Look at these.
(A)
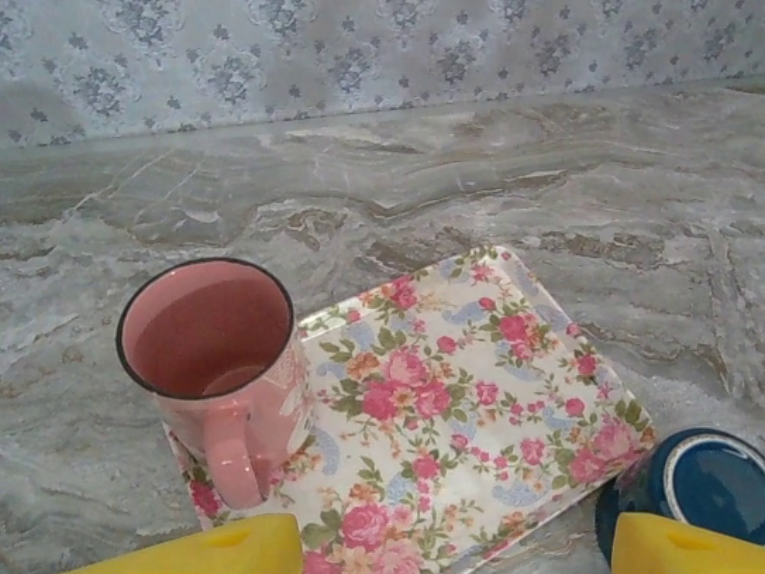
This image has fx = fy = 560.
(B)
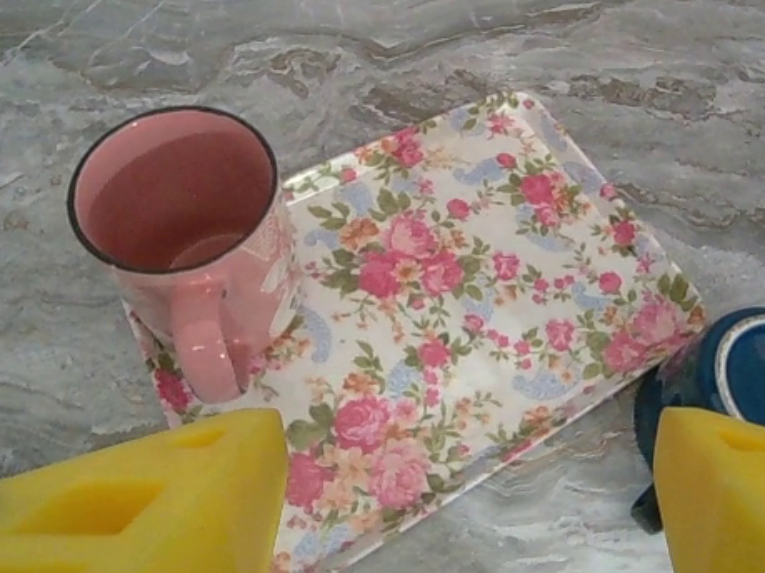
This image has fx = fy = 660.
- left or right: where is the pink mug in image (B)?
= left
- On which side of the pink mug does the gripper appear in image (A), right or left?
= right
